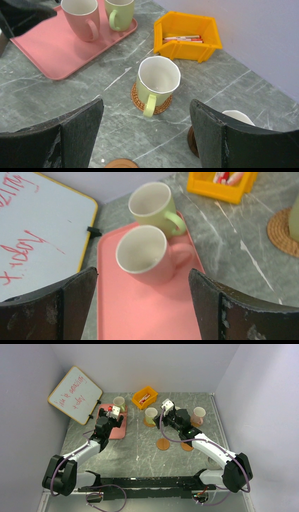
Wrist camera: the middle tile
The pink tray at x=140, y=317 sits 18 centimeters from the gripper's fingertips.
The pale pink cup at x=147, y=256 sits 15 centimeters from the gripper's fingertips.
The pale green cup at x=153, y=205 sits 22 centimeters from the gripper's fingertips.
